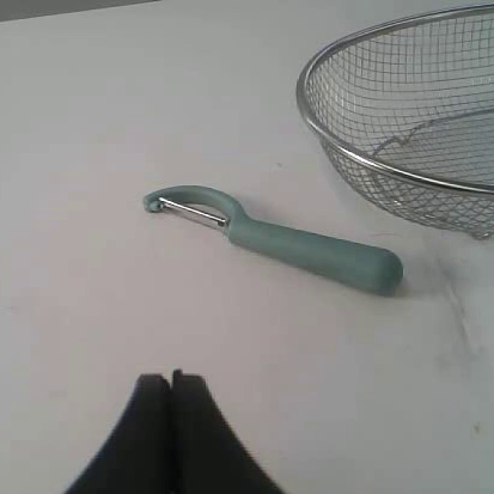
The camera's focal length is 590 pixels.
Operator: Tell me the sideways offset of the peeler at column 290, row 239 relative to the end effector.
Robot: 2.7 in right
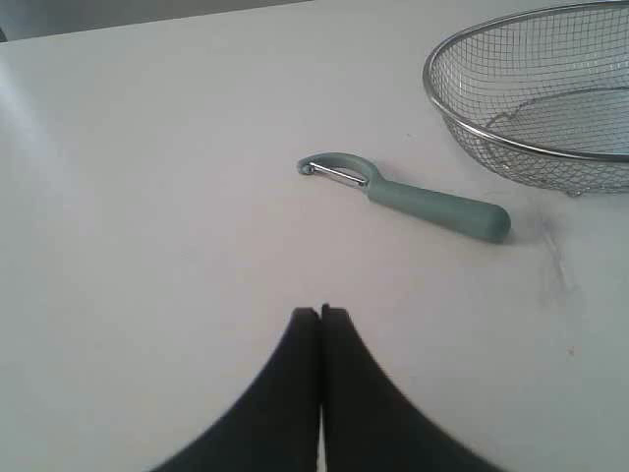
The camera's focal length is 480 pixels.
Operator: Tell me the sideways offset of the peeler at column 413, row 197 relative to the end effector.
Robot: 2.6 in right
